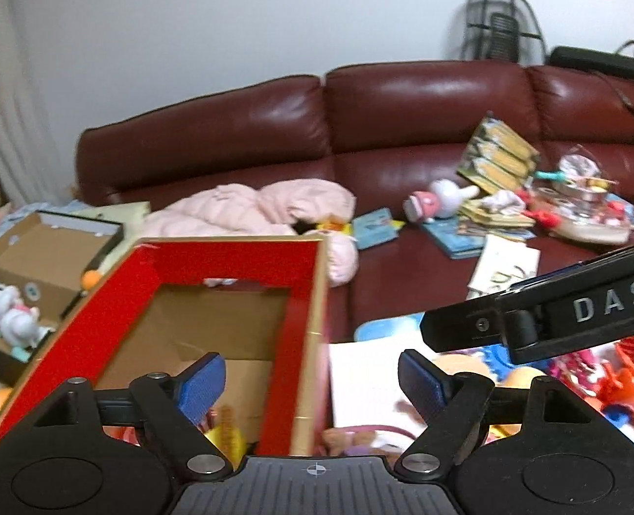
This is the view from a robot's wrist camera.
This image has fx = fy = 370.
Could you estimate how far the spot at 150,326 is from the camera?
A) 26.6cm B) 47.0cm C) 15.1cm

B

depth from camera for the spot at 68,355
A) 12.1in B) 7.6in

A

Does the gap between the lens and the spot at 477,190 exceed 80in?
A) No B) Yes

A

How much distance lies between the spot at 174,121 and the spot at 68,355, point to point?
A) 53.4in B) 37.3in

B

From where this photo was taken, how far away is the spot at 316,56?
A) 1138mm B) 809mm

A

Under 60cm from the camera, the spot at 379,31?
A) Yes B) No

B

